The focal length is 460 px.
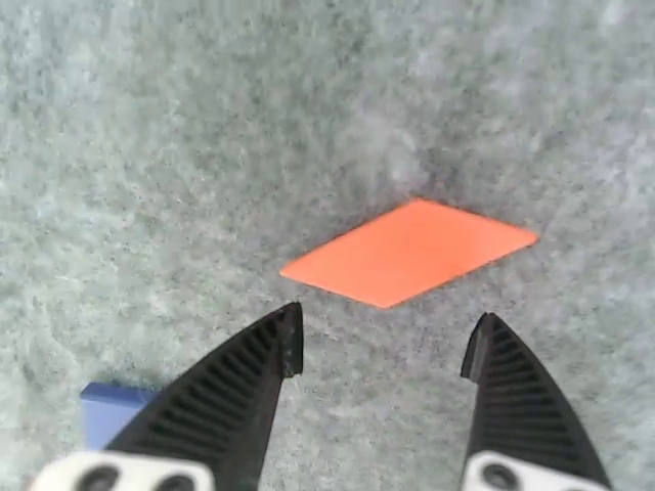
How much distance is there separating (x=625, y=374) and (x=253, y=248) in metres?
0.122

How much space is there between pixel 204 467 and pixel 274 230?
0.281 ft

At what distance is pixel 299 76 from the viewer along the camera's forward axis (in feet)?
0.451

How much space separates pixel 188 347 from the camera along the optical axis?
0.544 feet

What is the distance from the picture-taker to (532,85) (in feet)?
0.415

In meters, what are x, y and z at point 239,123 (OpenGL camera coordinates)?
(-0.030, 0.038, -0.144)

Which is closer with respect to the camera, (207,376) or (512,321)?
(207,376)

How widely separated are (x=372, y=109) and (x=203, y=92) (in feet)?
0.174

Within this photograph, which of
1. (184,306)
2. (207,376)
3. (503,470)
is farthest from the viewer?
(184,306)

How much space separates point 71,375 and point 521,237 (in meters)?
0.171

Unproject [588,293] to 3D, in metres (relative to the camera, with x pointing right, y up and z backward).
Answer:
(0.074, -0.014, -0.136)

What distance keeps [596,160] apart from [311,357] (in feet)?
0.346

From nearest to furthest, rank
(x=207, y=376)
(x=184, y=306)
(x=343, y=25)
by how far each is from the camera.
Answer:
(x=207, y=376) < (x=343, y=25) < (x=184, y=306)

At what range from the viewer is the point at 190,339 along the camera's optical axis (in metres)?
0.165

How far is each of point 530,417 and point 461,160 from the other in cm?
7.4

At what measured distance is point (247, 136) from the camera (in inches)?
5.69

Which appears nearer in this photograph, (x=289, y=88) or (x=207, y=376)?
(x=207, y=376)

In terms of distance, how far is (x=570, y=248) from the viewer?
0.134 metres

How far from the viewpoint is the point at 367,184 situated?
0.141 metres

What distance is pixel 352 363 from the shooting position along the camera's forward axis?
155 mm

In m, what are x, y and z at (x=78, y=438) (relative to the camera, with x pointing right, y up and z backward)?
(-0.104, -0.077, -0.186)

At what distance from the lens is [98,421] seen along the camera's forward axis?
0.554ft
